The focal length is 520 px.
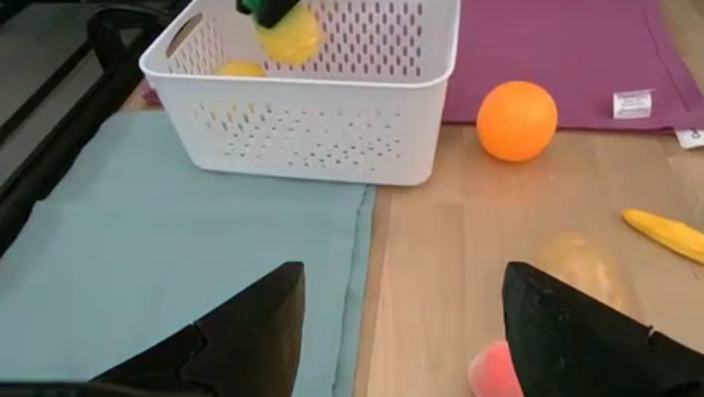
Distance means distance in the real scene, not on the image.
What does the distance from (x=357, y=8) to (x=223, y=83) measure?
153mm

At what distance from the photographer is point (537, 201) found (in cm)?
32.7

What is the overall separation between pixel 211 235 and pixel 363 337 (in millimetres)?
118

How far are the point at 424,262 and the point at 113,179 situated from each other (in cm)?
22.5

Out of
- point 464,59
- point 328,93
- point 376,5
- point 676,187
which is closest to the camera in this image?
point 328,93

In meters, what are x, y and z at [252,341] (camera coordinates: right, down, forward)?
(-0.014, 0.020, 0.071)

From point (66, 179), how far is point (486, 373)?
1.019ft

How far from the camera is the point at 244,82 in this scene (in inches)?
11.69

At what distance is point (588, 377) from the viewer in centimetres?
7.2

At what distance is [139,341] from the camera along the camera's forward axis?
0.885 ft

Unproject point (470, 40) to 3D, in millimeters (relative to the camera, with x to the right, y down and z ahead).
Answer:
(108, -144, 467)

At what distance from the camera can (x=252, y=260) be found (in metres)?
0.303

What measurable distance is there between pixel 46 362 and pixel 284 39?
0.815 ft

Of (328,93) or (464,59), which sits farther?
(464,59)

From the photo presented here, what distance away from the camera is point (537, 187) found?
0.336 metres

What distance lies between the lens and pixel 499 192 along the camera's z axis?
0.335 meters

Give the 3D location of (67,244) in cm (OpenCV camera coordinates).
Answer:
(-17.7, 2.9, 32.2)

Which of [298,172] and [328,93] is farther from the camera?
[298,172]

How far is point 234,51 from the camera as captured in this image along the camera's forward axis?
42.5 centimetres

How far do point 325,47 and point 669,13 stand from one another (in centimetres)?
34.3

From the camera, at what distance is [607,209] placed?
0.318 metres

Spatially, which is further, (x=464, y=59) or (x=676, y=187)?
(x=464, y=59)

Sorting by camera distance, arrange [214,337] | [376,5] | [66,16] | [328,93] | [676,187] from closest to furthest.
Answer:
[214,337]
[328,93]
[676,187]
[376,5]
[66,16]
